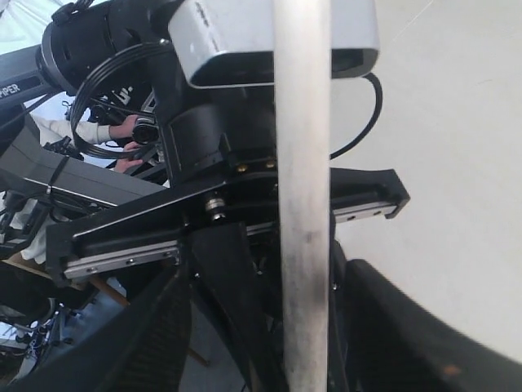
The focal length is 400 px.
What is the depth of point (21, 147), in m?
0.36
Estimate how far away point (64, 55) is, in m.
0.26
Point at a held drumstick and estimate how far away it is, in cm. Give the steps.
Pixel: (303, 163)
Edge pixels: (278, 195), (329, 195)
Size in pixels = 329 - 278 = 51 px
Actual size ≈ 1.3 cm
Distance = focal length · actual size / size in pixels = 400 · 1.3 / 51 = 10.2 cm
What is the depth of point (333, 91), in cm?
78.6
